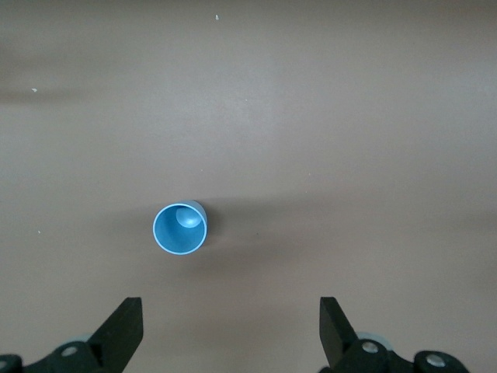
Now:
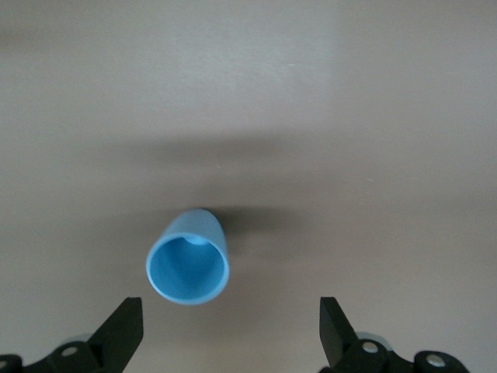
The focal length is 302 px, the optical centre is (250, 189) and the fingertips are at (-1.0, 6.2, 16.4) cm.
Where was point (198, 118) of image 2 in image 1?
[186, 138]
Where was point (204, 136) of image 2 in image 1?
[191, 149]
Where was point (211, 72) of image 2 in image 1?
[194, 108]
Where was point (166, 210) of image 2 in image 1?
[162, 203]
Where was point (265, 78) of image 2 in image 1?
[229, 109]
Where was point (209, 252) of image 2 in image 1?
[197, 230]
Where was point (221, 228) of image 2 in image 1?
[206, 215]
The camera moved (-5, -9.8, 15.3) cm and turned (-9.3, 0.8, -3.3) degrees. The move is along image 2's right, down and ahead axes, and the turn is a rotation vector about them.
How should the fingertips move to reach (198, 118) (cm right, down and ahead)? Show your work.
Same point in image 1: (186, 138)
Lens distortion: small
Corrected for the turn = (186, 138) rotated by (9.3, -0.8, 3.3) degrees = (183, 81)
Shift in y = 81 − 118 = -37 px
Pixels from centre = 81 − 189 = -108 px
Depth = (focal length × move down − pixels from centre × move ahead) ÷ shift = (302 × (-9.8) − (-108) × 15.3) ÷ (-37) = (-2959.6 − (-1652.4)) ÷ (-37) = -1307.2 ÷ (-37) = 35.3 cm
Right of the camera = (x − centre x) × depth ÷ focal length = (198 − 250) × 35.3 ÷ 302 = -6.1 cm
Down from the camera = (y − centre y) × depth ÷ focal length = (118 − 189) × 35.3 ÷ 302 = -8.3 cm
Offset = (right, down, depth) − fingertips = (-6.1, -8.3, 35.3) − (-1.0, 6.2, 16.4) = (-5.1, -14.5, 18.9) cm
Would closing now pinch that exact spot? no
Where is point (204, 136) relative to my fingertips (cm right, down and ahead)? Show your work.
Same point in image 1: (191, 149)
Lens distortion: small
Corrected for the turn = (191, 149) rotated by (9.3, -0.8, 3.3) degrees = (188, 94)
Shift in y = 94 − 136 = -42 px
Pixels from centre = 94 − 189 = -95 px
Depth = (focal length × move down − pixels from centre × move ahead) ÷ shift = (302 × (-9.8) − (-95) × 15.3) ÷ (-42) = (-2959.6 − (-1453.5)) ÷ (-42) = -1506.1 ÷ (-42) = 35.9 cm
Right of the camera = (x − centre x) × depth ÷ focal length = (204 − 250) × 35.9 ÷ 302 = -5.5 cm
Down from the camera = (y − centre y) × depth ÷ focal length = (136 − 189) × 35.9 ÷ 302 = -6.3 cm
Offset = (right, down, depth) − fingertips = (-5.5, -6.3, 35.9) − (-1.0, 6.2, 16.4) = (-4.5, -12.5, 19.5) cm
Would closing now pinch that exact spot? no
